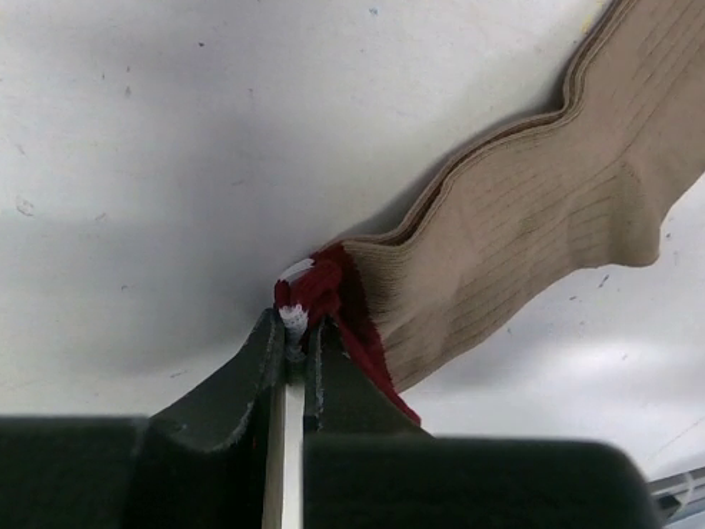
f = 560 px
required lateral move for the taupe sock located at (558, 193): right
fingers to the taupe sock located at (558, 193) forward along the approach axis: 4 centimeters
